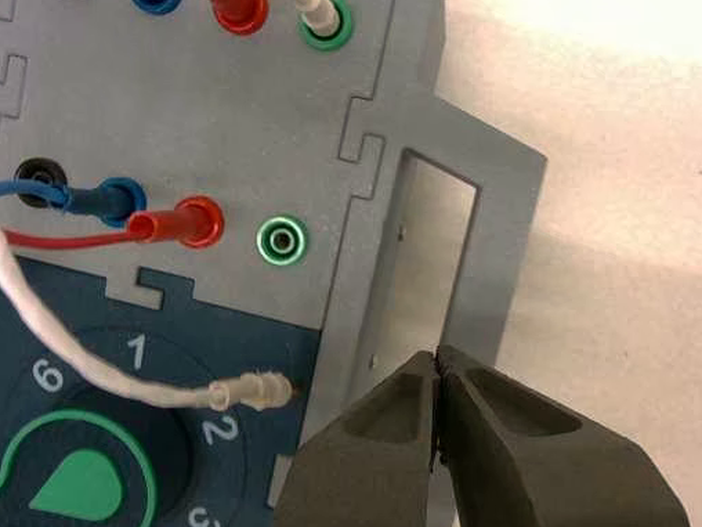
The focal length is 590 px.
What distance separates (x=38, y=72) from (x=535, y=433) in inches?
6.10

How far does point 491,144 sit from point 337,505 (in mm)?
103

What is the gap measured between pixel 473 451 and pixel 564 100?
0.168 metres

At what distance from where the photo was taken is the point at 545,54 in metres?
0.224

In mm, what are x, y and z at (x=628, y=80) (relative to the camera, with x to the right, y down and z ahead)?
(108, -72, 220)

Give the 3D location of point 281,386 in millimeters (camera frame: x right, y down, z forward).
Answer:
(-16, 29, 140)

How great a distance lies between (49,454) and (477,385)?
11.1 cm

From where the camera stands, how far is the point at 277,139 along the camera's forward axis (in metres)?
0.154

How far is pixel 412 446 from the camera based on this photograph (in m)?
0.086

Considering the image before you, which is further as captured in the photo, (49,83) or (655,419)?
(655,419)

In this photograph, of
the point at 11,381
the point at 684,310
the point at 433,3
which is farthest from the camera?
the point at 684,310

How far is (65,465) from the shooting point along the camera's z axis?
0.499 ft

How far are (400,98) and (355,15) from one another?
2.4 centimetres

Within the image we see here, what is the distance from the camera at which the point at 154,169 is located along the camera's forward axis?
0.161 meters

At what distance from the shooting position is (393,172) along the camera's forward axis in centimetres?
15.0

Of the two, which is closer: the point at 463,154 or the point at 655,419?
the point at 463,154

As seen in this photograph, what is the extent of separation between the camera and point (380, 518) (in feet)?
0.230

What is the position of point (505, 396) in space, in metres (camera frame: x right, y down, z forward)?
(0.028, 0.024, 0.104)

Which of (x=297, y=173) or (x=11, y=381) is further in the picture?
(x=11, y=381)

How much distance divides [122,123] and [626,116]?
180 millimetres

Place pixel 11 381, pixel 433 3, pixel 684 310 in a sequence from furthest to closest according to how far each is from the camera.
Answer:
pixel 684 310, pixel 11 381, pixel 433 3

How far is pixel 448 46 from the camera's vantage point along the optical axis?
23.0 cm

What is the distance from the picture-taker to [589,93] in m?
0.223
